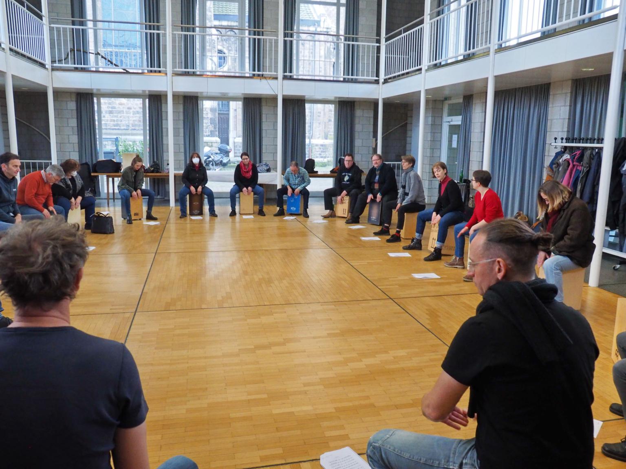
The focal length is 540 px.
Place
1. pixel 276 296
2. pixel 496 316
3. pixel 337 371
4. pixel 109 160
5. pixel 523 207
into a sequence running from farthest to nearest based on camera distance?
pixel 109 160 → pixel 523 207 → pixel 276 296 → pixel 337 371 → pixel 496 316

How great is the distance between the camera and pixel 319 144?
547 inches

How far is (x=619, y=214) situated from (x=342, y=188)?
471cm

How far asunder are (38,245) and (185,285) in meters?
4.17

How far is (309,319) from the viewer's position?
4.38m

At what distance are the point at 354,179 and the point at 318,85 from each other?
10.4 feet

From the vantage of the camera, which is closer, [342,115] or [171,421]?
[171,421]

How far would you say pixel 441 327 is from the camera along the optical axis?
14.0 feet

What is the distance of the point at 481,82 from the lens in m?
8.45

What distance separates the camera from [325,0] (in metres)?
13.7

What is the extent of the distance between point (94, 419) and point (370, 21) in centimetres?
1406

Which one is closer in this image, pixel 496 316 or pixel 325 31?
pixel 496 316

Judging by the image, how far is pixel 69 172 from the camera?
764 centimetres

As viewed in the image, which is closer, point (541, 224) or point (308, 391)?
point (308, 391)

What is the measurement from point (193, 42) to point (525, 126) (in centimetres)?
780

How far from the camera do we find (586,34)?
5812mm

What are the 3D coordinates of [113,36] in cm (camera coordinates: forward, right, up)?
(1256, -462, 461)

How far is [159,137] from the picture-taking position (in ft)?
41.4

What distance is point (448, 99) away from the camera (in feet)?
39.1

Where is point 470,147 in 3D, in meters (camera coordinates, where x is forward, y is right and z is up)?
(10.63, 3.09, 1.71)

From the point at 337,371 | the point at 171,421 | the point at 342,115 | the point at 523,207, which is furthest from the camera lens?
the point at 342,115

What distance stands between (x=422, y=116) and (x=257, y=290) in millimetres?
5586

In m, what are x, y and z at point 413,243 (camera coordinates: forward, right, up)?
(7.32, 1.36, -0.12)
